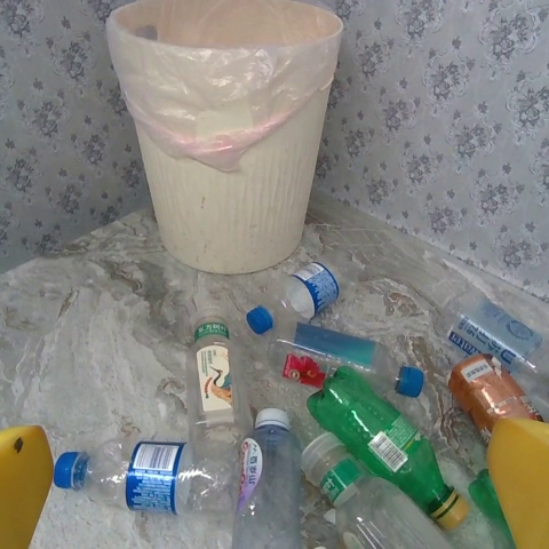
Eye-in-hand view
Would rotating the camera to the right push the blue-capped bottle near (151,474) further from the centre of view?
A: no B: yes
B
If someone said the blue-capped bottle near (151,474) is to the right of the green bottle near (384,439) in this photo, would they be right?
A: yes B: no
B
